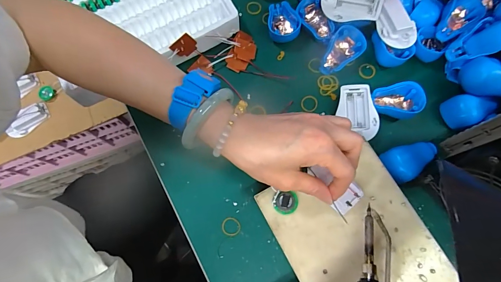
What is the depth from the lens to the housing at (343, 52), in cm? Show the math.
Opposite edges: (361, 31), (320, 72)
Real span parallel to the image plane ≈ 8.0 cm
Span in pixels = sqrt((361 - 320)^2 + (72 - 31)^2) = 58 px
Focal length ≈ 300 px
Distance = focal length * real span / span in pixels = 300 * 8.0 / 58 = 41.4 cm
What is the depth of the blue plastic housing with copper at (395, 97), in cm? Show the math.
Opposite edges: (371, 97), (426, 97)
Real span parallel to the image plane ≈ 7.4 cm
Span in pixels = 426 - 371 = 55 px
Distance = focal length * real span / span in pixels = 300 * 7.4 / 55 = 40.4 cm
